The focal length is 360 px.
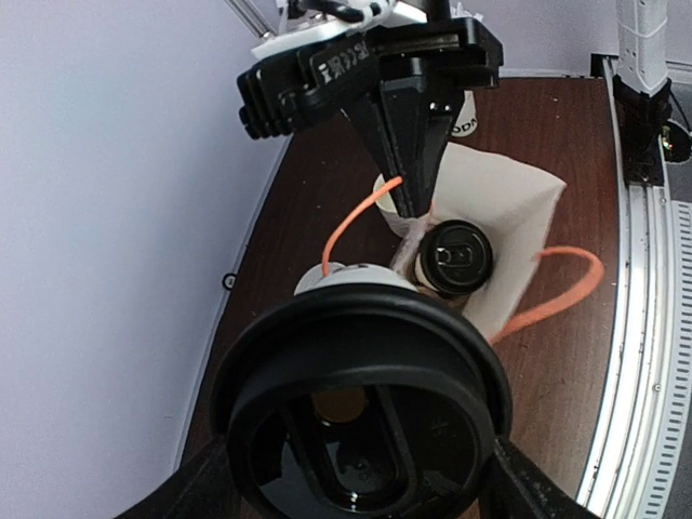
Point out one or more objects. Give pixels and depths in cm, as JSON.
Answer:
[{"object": "black lid", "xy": [362, 400], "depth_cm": 8.7}]

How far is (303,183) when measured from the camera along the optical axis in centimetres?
76.2

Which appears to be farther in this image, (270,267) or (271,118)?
(270,267)

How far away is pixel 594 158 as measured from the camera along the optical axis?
1.595ft

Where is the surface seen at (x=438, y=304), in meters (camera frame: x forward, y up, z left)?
(0.088, -0.008, -0.020)

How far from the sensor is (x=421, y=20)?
138 mm

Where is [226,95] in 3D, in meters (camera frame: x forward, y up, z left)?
(0.704, 0.383, 0.284)

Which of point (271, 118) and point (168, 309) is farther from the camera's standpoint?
point (168, 309)

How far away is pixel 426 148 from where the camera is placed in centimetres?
19.7

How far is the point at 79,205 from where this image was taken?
48.0 centimetres

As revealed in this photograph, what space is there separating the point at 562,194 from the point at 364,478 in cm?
54.3

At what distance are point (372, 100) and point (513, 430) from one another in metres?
0.43

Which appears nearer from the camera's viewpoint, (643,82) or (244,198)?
(643,82)

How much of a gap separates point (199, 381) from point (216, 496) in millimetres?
731

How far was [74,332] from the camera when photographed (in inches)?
19.26

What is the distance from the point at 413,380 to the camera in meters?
0.07

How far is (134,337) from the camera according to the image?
0.59 m

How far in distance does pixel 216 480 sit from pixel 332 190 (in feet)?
2.22
